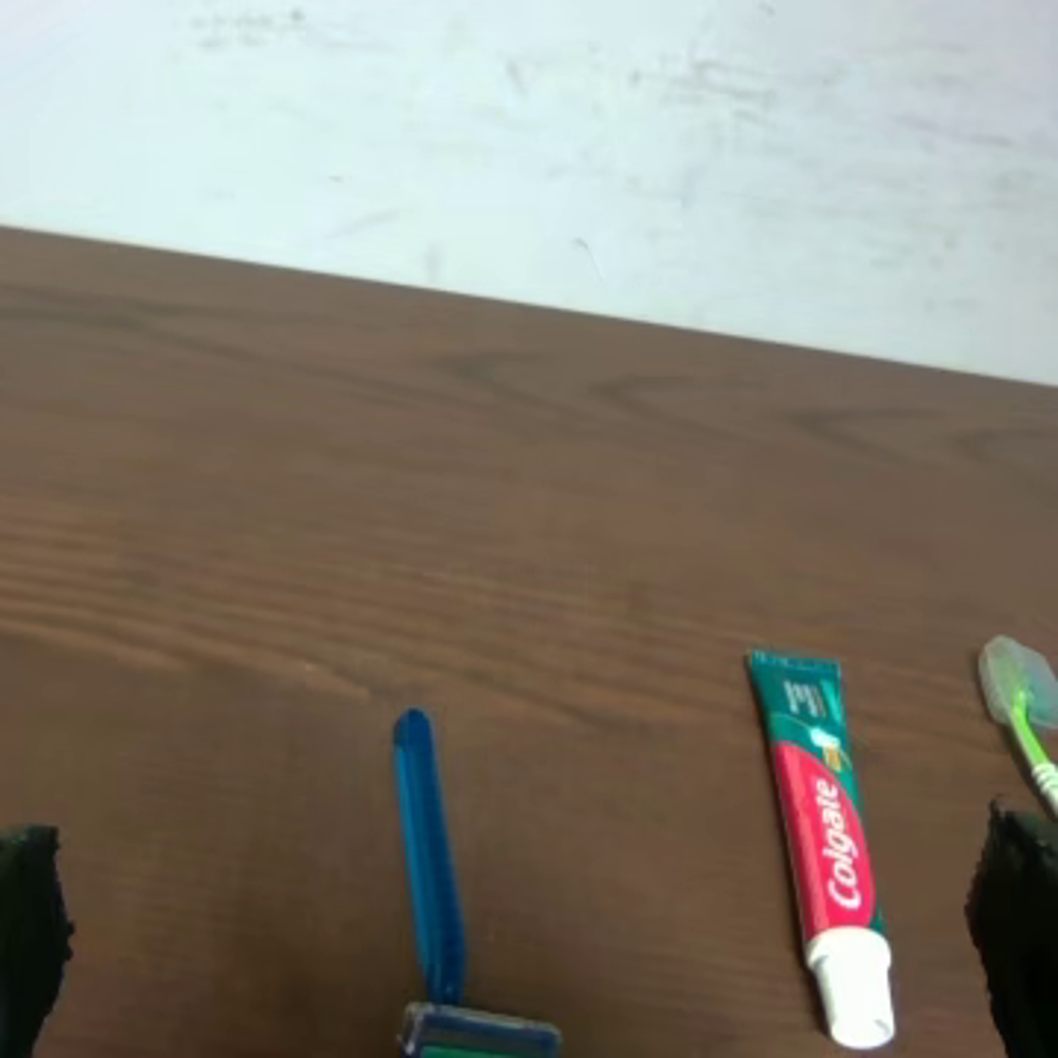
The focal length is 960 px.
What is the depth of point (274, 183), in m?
0.560
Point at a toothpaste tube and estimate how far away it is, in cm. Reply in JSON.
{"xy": [797, 680], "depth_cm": 34.0}
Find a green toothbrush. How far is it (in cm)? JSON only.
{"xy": [1027, 703], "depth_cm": 34.7}
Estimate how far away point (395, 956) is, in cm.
25.0
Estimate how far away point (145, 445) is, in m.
0.422
